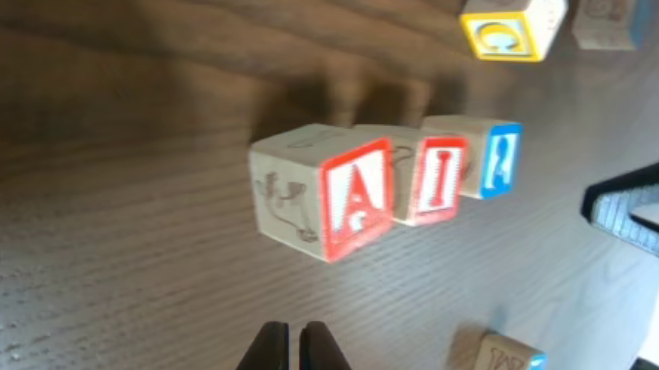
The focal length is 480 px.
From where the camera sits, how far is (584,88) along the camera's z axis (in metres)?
0.351

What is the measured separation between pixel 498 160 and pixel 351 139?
0.084 m

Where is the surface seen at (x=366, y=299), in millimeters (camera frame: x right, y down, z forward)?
(15, 49, 208)

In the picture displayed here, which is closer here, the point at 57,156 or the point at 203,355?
the point at 57,156

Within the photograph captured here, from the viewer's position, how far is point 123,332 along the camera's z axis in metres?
0.126

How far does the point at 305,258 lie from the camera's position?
174mm

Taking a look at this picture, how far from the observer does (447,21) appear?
207 mm

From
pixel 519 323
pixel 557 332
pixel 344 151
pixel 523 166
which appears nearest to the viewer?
pixel 344 151

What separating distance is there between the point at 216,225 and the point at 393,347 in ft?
0.426

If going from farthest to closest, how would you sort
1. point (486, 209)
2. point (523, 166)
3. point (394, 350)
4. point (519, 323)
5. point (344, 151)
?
1. point (519, 323)
2. point (523, 166)
3. point (486, 209)
4. point (394, 350)
5. point (344, 151)

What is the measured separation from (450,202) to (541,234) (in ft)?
0.678

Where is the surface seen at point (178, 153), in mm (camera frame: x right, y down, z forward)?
(-41, -9, 126)

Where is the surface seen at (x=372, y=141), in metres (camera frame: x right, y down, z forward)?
(0.012, -0.012, 0.136)

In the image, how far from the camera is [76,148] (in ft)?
0.349

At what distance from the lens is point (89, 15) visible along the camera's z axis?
102 millimetres

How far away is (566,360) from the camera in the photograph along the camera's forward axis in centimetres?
48.3

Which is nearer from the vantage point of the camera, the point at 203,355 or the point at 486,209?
the point at 203,355

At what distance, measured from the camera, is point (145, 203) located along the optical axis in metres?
0.122

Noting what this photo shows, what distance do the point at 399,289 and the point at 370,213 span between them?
0.304 ft

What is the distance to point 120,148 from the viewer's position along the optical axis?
0.114 meters

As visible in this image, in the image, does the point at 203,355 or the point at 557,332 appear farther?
the point at 557,332

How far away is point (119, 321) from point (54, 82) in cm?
6.4
